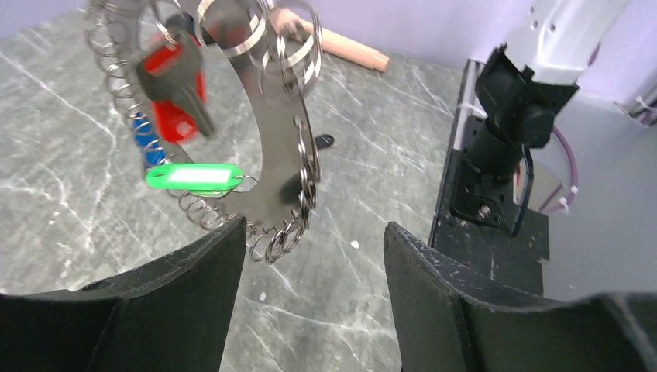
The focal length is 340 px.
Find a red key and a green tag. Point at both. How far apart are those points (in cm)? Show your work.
Red key: at (170, 124), depth ≈ 15.9 cm
Green tag: at (208, 178), depth ≈ 17.3 cm
Offset in the image plane ≈ 2.9 cm
Depth offset = 17.3 - 15.9 = 1.4 cm
Straight-line distance = √(offset in the image plane² + depth offset²) = √(2.9² + 1.4²) = 3.2 cm
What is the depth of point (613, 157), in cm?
48.3
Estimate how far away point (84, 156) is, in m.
0.389
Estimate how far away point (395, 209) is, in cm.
38.5
